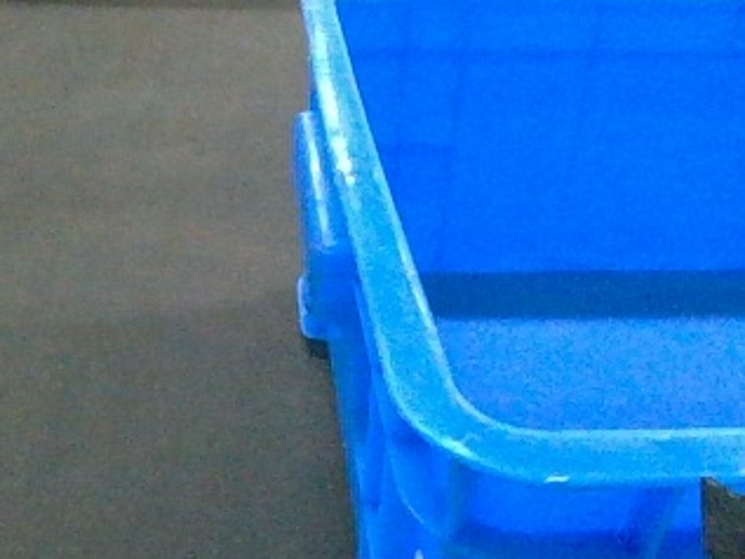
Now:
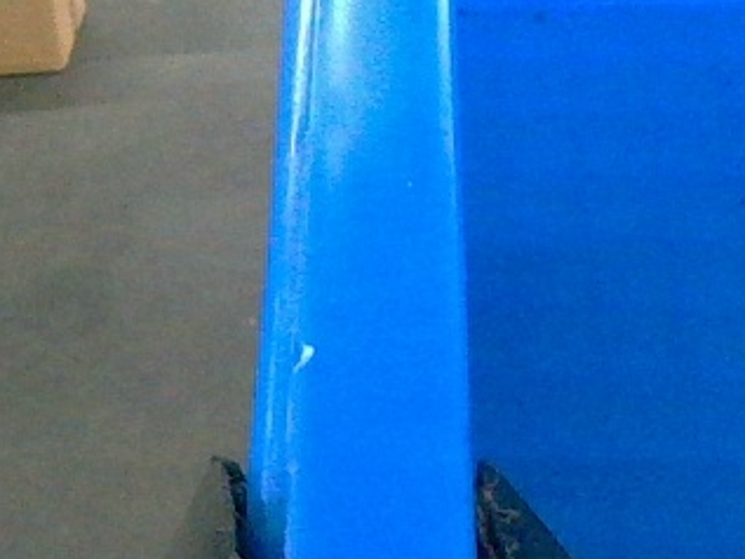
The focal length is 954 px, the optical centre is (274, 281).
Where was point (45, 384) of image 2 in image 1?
hidden
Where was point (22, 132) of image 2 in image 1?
[292, 24]
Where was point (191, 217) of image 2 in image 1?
hidden
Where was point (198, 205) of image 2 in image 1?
hidden
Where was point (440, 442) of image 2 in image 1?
moved
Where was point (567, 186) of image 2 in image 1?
out of view
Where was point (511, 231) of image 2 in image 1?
out of view
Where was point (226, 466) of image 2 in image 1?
on the gripper
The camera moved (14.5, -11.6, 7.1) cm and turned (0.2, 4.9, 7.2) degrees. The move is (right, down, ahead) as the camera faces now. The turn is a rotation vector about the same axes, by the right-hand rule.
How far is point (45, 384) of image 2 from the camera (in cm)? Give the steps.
Same point in image 1: hidden, so can't triangulate
Estimated depth ~ 57.7 cm
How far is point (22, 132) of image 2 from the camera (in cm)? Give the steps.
Same point in image 1: (292, 24)
Lens distortion: small
Corrected for the turn = (292, 24) rotated by (-0.2, -4.9, -7.2) degrees = (178, 32)
Disparity in x = 178 - 22 = 156 px
Pixels from centre = 178 - 274 = -96 px
Depth = (focal length * move right - pixels from centre * move ahead) / disparity = (954 * 14.5 - (-96) * 7.1) / 156 = (13833 - (-681.6)) / 156 = 14514.6 / 156 = 93.0 cm
